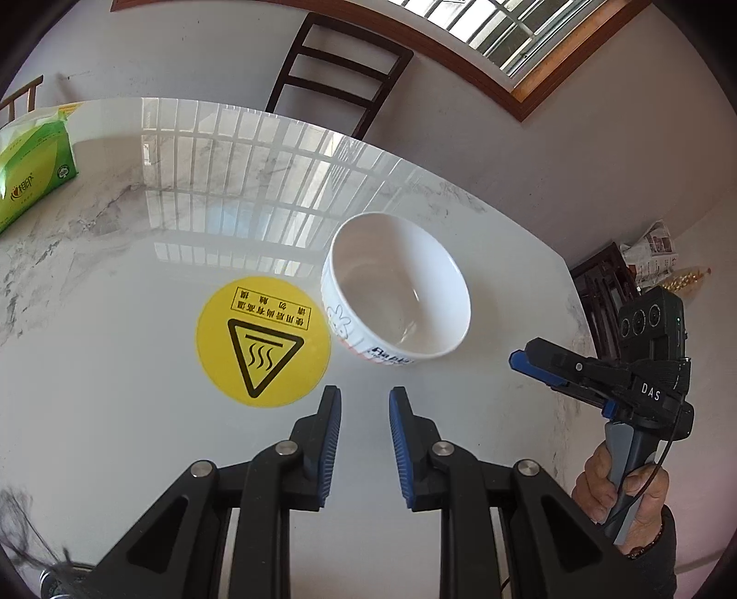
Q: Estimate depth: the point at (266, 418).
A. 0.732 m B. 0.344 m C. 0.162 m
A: C
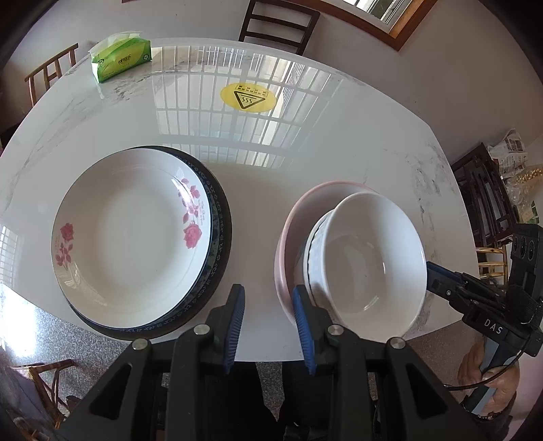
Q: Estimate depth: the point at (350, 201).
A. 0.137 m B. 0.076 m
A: A
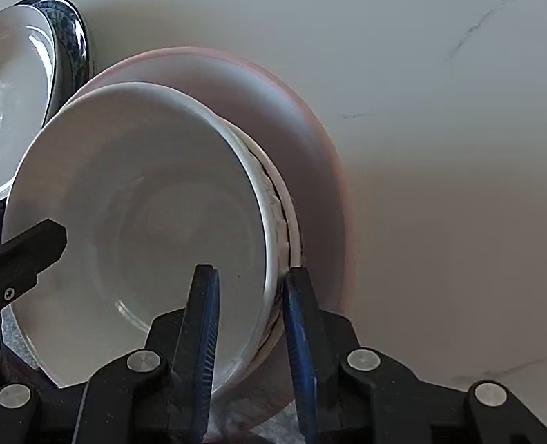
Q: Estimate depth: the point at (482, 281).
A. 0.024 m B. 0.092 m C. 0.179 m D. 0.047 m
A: C
